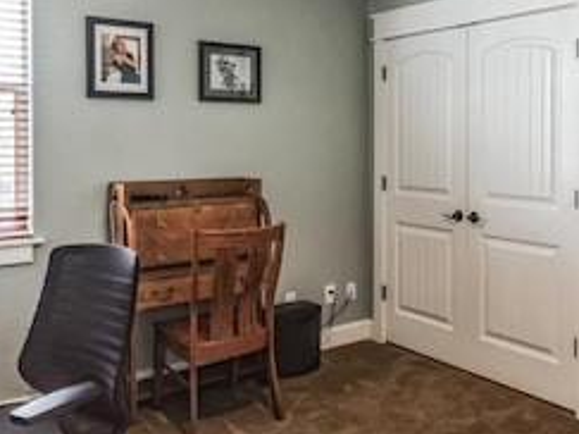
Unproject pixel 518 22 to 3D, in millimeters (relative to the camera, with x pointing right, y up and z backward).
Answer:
(1197, 1014, -3181)

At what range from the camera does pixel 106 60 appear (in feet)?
11.3

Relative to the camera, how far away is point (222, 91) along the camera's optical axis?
3801 mm

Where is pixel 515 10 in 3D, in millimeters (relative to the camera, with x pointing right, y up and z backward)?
(1179, 1071, -3161)

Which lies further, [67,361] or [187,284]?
[187,284]

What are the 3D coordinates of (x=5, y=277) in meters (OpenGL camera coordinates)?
(-1.28, -0.26, -3.36)

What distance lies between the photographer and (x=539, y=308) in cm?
325

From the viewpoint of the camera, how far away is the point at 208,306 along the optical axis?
3.61 meters

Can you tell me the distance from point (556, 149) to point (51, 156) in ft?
8.12

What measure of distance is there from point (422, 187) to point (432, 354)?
39.7 inches

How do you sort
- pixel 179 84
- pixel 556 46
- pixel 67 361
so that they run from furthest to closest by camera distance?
pixel 179 84 → pixel 556 46 → pixel 67 361

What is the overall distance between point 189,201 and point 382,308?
1.48 m

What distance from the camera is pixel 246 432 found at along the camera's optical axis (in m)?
3.17

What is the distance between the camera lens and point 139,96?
3.57m

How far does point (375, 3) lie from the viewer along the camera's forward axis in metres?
4.17

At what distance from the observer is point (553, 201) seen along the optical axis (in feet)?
10.2

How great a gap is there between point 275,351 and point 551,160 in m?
1.80

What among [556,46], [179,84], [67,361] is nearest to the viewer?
[67,361]

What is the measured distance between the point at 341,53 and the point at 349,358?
193 centimetres

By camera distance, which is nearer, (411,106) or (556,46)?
(556,46)

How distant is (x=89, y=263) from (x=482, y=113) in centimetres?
215

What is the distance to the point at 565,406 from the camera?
10.4 ft

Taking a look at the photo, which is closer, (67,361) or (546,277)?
(67,361)
